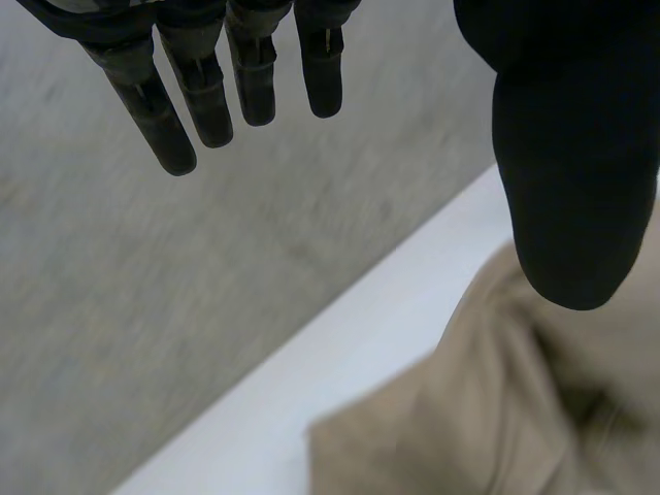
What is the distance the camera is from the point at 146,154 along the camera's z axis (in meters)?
0.587

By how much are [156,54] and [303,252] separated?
37.4 cm

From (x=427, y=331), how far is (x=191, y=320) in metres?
0.358

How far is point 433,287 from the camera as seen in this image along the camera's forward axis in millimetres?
533

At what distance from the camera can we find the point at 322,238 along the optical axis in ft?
2.307

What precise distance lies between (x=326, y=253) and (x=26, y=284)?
433mm

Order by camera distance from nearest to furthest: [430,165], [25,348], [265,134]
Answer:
1. [25,348]
2. [265,134]
3. [430,165]

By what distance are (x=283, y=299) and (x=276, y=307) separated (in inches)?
0.67

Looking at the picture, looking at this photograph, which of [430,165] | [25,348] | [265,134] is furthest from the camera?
[430,165]

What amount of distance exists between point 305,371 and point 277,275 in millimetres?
185

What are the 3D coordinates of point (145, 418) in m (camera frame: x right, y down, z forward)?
(-0.270, 0.244, 0.587)

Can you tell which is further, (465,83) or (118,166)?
(465,83)

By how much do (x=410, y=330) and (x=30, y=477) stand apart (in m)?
0.534

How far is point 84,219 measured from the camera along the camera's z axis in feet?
1.817

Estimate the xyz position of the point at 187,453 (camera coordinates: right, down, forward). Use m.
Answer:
(-0.192, 0.270, 0.536)

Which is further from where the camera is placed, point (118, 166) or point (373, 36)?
point (373, 36)

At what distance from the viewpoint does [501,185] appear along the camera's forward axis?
728 millimetres

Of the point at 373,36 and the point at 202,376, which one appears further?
the point at 373,36

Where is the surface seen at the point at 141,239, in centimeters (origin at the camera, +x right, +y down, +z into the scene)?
(-27.4, -1.6, 58.4)

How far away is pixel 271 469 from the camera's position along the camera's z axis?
40.0 cm

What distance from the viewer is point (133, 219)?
1.902 feet

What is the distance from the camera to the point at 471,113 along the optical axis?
84.6 cm

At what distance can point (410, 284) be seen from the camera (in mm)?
586
